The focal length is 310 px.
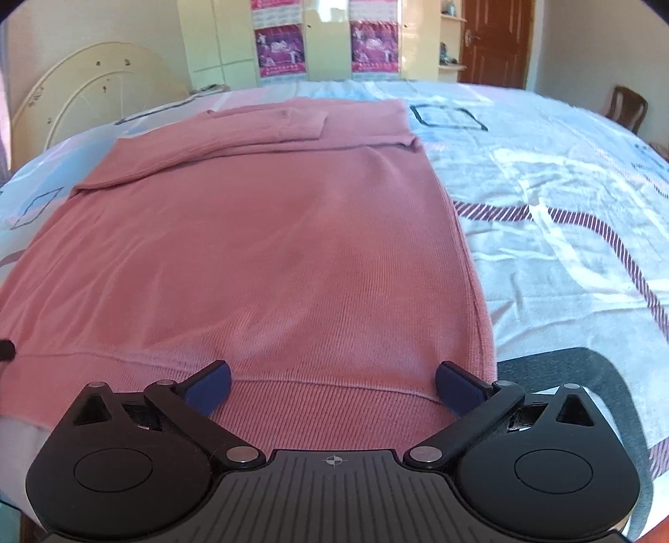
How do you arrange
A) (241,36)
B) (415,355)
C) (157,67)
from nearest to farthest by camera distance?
(415,355) < (157,67) < (241,36)

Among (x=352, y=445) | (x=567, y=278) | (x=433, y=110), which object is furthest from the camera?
(x=433, y=110)

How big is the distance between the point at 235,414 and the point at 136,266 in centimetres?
15.3

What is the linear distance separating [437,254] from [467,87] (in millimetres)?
622

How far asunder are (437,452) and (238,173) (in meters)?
0.303

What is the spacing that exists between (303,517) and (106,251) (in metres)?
0.286

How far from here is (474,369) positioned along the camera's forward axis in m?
0.141

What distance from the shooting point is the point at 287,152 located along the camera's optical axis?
1.038 feet

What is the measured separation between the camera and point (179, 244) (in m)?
0.220

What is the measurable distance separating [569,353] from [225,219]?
0.868ft

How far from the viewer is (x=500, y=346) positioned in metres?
0.154

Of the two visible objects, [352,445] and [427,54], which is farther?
[427,54]

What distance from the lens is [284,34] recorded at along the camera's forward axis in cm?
184.2

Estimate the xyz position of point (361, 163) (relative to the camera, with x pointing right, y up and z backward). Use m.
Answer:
(0.027, 0.124, -0.285)

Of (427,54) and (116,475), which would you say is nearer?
(116,475)

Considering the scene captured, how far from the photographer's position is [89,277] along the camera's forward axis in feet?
0.688

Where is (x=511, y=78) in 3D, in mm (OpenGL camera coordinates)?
(1993, 2374, -2443)

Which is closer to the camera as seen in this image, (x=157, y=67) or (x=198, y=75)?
(x=157, y=67)

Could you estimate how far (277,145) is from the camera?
320mm

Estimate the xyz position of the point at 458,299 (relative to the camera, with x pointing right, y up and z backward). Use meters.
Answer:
(0.073, -0.005, -0.171)

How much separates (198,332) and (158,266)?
8.0 centimetres

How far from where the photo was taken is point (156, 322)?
171 mm

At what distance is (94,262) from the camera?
22.1 centimetres
